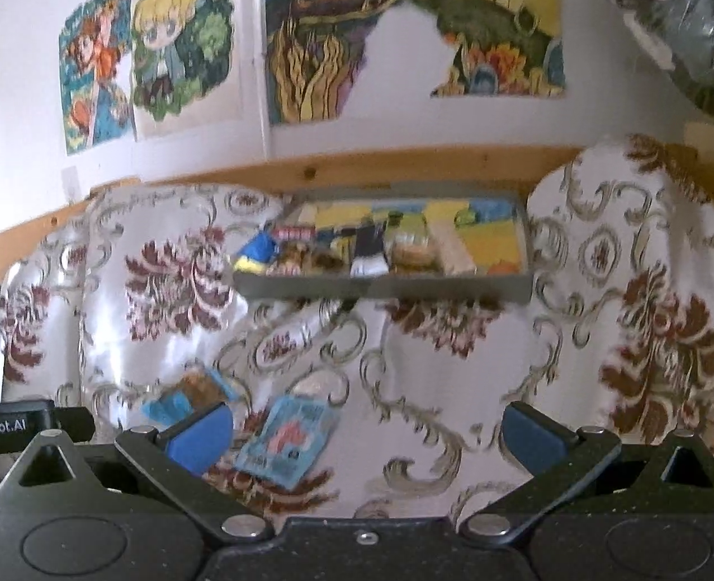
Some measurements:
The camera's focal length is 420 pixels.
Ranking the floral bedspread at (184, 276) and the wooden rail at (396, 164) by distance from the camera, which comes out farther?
It would be the wooden rail.

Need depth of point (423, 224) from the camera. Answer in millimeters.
About 610 mm.

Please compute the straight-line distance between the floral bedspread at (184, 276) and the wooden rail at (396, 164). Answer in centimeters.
Approximately 36.6 cm.

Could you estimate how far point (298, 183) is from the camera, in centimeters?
68.7 cm, roughly.

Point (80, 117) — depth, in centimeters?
I'd estimate 77.3 cm.

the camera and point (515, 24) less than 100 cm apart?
yes

